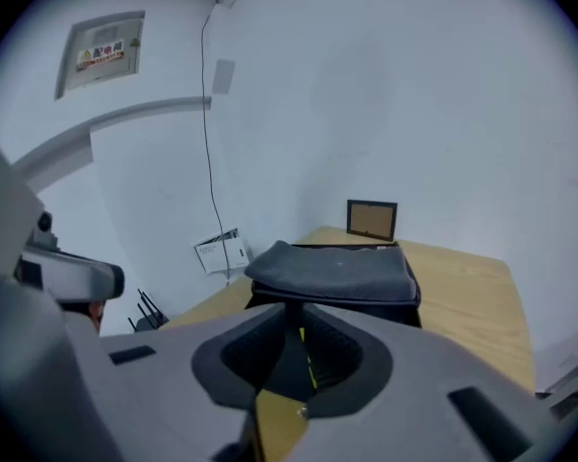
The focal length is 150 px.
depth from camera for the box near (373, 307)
168 mm
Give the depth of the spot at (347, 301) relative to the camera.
179 mm
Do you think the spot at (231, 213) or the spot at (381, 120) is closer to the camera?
The spot at (381, 120)
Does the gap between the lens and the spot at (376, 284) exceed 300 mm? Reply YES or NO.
NO
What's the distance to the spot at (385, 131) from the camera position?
297 mm
